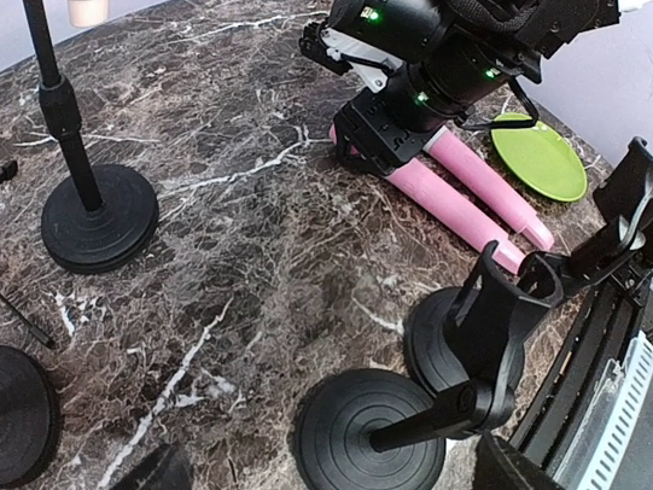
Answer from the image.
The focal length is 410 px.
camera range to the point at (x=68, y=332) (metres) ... 0.271
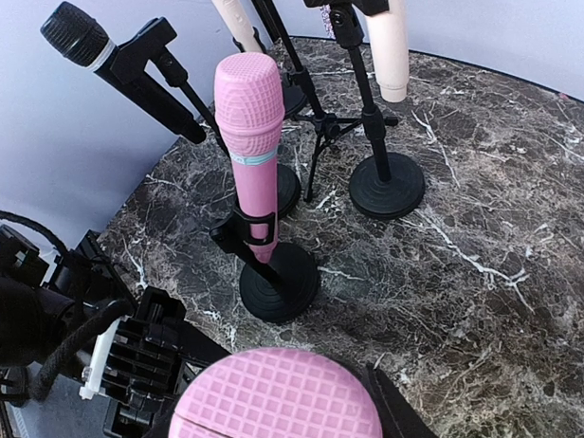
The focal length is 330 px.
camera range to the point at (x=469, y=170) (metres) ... 0.415
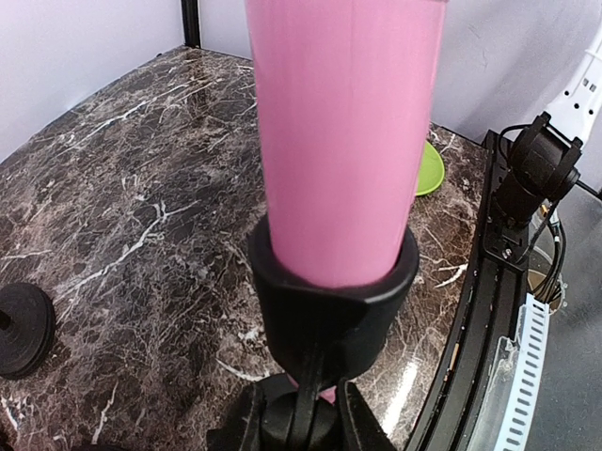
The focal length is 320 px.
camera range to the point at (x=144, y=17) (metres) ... 0.557
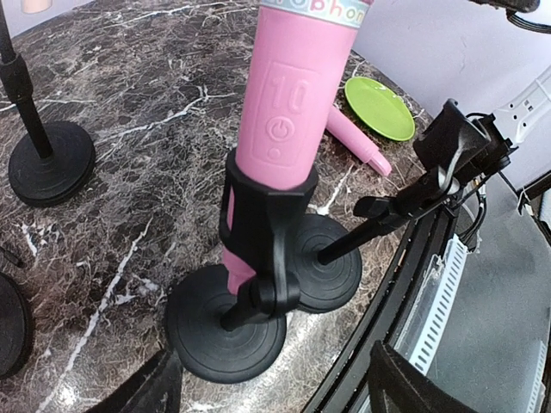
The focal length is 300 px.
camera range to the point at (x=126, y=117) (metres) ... 0.328
